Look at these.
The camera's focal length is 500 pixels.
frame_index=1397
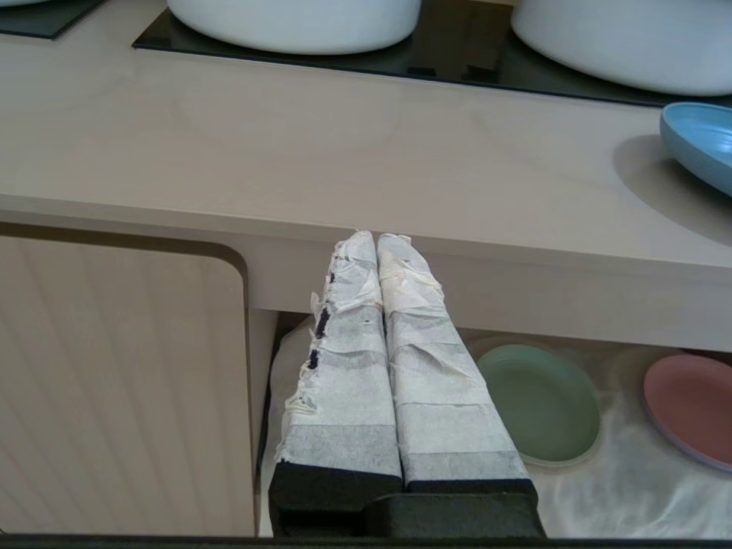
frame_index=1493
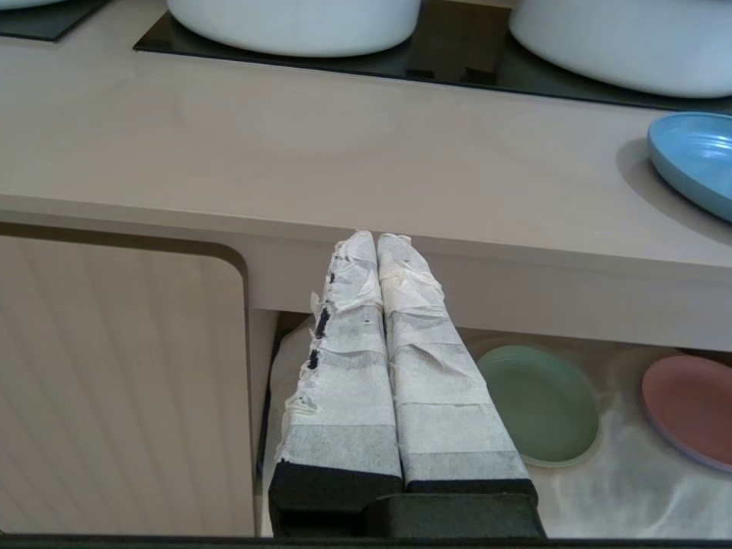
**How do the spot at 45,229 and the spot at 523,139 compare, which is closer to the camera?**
The spot at 45,229

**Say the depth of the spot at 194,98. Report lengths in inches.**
18.4 inches

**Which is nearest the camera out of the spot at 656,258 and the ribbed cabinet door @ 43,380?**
The spot at 656,258

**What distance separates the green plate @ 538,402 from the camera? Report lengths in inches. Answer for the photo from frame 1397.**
31.2 inches

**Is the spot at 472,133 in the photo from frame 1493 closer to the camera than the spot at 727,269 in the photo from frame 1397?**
Nope

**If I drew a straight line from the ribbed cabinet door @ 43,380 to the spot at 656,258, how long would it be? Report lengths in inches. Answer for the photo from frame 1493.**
21.8 inches

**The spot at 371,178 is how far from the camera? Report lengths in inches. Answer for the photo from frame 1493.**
16.0 inches

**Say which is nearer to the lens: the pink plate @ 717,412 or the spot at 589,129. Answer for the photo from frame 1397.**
The spot at 589,129

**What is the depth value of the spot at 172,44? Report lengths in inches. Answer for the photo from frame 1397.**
21.3 inches

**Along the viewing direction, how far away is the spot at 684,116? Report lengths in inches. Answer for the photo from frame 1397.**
19.7 inches

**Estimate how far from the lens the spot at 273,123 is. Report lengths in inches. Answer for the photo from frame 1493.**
17.8 inches

